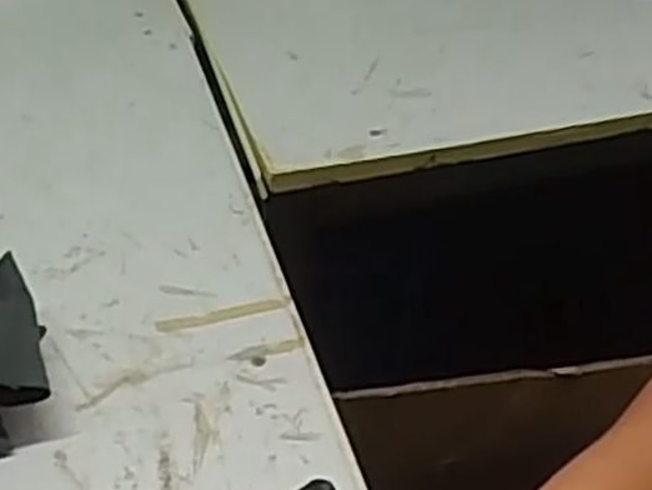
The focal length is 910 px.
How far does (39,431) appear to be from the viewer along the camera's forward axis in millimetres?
478

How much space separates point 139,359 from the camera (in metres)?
0.52

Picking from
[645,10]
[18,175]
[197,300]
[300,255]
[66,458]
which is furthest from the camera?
[645,10]

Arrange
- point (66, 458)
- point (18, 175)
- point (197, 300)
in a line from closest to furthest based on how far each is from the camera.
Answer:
point (66, 458) → point (197, 300) → point (18, 175)

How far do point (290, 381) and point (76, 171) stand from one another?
26.2 cm

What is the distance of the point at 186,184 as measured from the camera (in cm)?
66.2

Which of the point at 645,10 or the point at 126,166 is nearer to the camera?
the point at 126,166

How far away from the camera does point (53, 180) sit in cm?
66.0

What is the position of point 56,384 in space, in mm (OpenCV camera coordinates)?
(-146, 76, 506)

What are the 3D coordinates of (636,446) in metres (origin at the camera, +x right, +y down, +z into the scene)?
(0.099, 0.065, 0.284)

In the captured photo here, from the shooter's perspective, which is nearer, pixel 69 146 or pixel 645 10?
pixel 69 146

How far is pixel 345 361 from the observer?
0.93 meters

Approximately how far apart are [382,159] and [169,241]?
0.578 ft

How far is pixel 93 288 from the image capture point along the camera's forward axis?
57.0cm

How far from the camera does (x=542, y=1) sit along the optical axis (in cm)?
97.0

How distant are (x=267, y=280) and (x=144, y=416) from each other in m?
0.12

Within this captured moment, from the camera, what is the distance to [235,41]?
0.83m

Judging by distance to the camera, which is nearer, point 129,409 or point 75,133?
point 129,409

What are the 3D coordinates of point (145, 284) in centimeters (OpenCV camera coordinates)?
(-11.1, 2.4, 57.0)

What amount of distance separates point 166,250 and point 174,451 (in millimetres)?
164

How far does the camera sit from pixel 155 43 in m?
0.85

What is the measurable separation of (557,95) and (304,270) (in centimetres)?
36.8

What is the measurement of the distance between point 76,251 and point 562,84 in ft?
1.91
